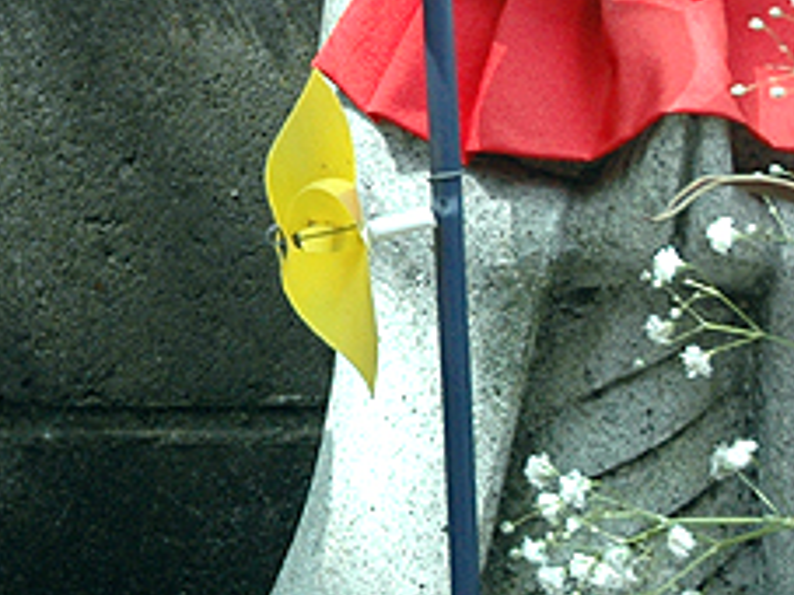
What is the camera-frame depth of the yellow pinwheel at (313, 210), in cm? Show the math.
Edge pixels: (317, 69), (364, 380)
True size across the line of sight ≈ 21.2 cm
Size in the image = √((364 - 317)² + (380 - 69)²) = 315 px
Focal length ≈ 3170 px
Distance from the camera = focal length × true size / size in the image = 3170 × 21.2 / 315 = 213.3 cm
